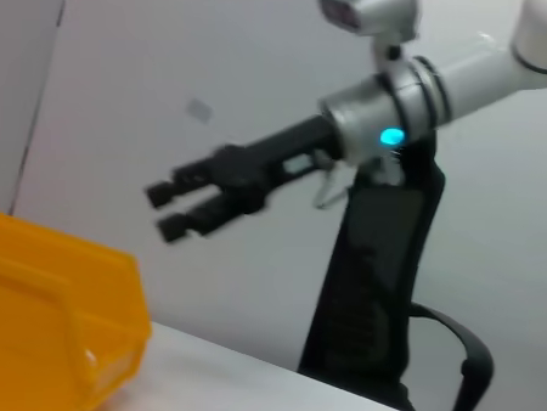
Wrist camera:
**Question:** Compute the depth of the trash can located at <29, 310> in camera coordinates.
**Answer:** 51.9 cm or so.

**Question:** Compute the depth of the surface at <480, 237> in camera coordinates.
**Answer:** 260.5 cm or so.

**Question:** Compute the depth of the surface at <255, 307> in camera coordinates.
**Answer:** 90.1 cm or so.

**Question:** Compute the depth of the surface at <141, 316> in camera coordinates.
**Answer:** 64.2 cm or so.

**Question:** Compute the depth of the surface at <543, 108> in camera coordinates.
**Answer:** 253.9 cm or so.

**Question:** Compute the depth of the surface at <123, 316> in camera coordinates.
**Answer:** 64.3 cm or so.

